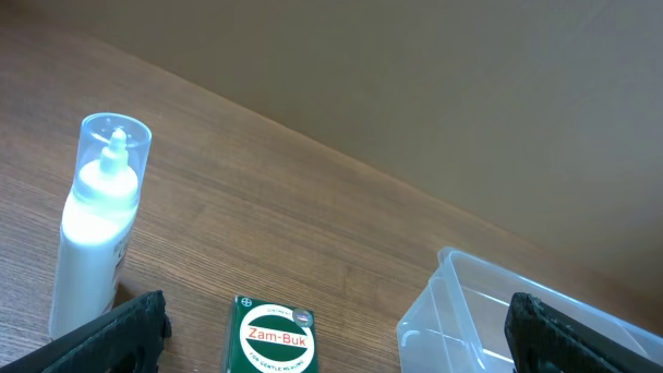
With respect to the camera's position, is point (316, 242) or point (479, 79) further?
point (479, 79)

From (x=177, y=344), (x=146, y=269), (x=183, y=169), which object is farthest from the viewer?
(x=183, y=169)

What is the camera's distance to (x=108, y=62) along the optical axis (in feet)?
1.659

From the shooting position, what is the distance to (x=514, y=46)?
1.682 feet

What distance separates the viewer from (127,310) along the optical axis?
81 millimetres

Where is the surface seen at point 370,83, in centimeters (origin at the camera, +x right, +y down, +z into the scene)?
(6.1, -16.3, 55.8)

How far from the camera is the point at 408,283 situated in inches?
16.24

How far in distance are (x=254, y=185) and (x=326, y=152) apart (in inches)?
7.88

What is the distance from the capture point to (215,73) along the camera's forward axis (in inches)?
22.41

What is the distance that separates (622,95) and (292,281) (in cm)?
57.8

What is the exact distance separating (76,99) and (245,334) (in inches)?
13.74

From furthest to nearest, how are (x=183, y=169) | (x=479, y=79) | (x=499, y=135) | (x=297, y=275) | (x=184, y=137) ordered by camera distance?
(x=499, y=135), (x=479, y=79), (x=184, y=137), (x=183, y=169), (x=297, y=275)

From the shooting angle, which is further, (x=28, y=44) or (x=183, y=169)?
(x=28, y=44)

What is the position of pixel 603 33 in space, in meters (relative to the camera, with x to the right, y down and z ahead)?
(0.391, -0.220, 0.493)

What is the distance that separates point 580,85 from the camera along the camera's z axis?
1.748 feet

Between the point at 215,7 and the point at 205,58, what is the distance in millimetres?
78

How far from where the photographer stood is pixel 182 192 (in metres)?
0.364

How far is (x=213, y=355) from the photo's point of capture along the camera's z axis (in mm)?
245

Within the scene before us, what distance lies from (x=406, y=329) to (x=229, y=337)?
0.547 ft

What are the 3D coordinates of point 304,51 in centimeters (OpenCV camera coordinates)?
(-4.1, -20.6, 54.2)

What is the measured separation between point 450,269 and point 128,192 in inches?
9.18

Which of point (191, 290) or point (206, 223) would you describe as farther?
point (206, 223)

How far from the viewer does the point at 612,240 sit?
67.6 centimetres
